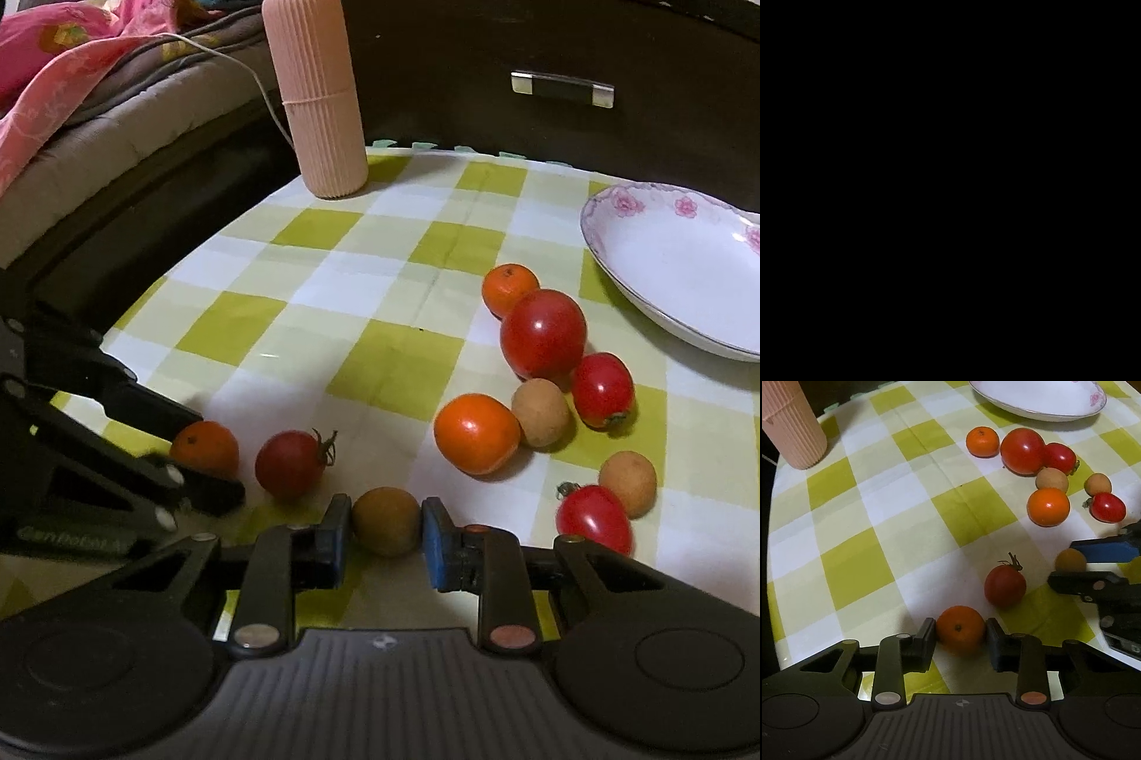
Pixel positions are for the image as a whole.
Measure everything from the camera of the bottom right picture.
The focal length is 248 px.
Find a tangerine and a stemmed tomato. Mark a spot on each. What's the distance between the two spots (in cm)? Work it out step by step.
Tangerine: at (960, 633), depth ≈ 14.1 cm
Stemmed tomato: at (1005, 585), depth ≈ 15.8 cm
Difference in the image plane ≈ 3.9 cm
Depth difference = 15.8 - 14.1 = 1.7 cm
Distance = √(difference in the image plane² + depth difference²) = √(3.9² + 1.7²) = 4.3 cm
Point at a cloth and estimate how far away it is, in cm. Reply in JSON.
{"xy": [883, 510], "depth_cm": 20.8}
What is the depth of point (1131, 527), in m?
0.132
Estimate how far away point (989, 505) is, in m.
0.206
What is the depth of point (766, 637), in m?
0.163
